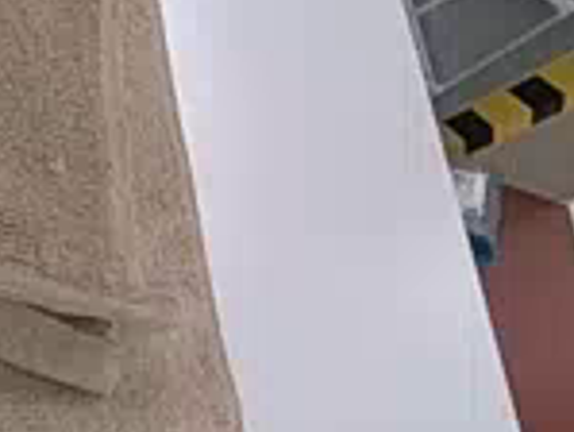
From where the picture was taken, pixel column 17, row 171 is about 248mm away.
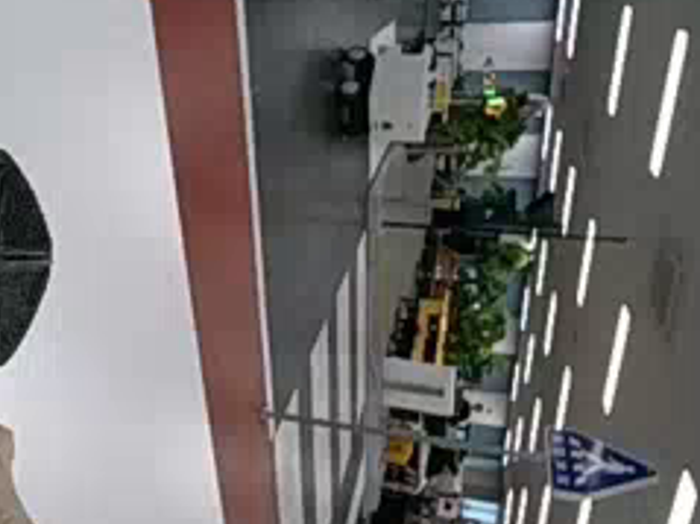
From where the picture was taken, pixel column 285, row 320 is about 4110mm away.
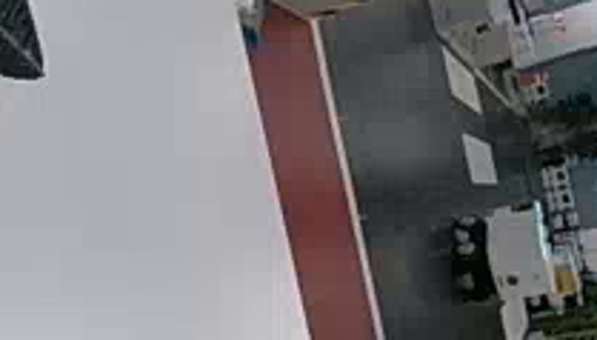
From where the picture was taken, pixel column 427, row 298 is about 4104mm away.
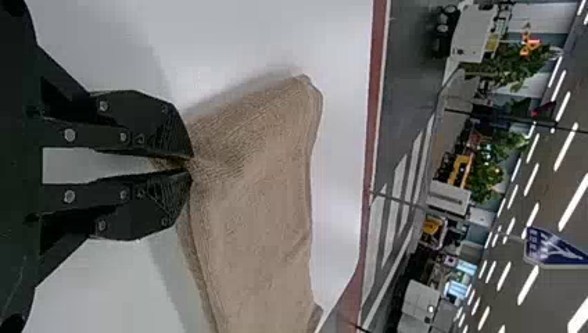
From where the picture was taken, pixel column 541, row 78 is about 10172mm away.
